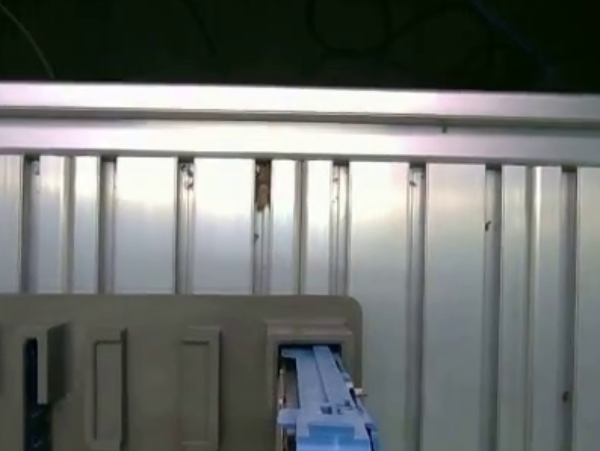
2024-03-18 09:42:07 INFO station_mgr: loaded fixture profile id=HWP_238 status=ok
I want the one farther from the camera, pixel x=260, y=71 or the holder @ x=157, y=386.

Pixel x=260, y=71.

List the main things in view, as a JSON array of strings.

["slotted metal surface", "grey-brown plastic plate", "blue plastic part", "dark background with cables"]

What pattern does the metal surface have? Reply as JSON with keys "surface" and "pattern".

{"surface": "metal", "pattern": "parallel grooves"}

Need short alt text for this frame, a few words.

Plastic plate and blue part on slotted aluminium

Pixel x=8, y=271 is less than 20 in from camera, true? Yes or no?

Yes.

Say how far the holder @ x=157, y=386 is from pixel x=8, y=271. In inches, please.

4 in.

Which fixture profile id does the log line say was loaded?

The log line says fixture profile HWP_238 was loaded.

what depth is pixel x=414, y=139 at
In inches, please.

12 in.

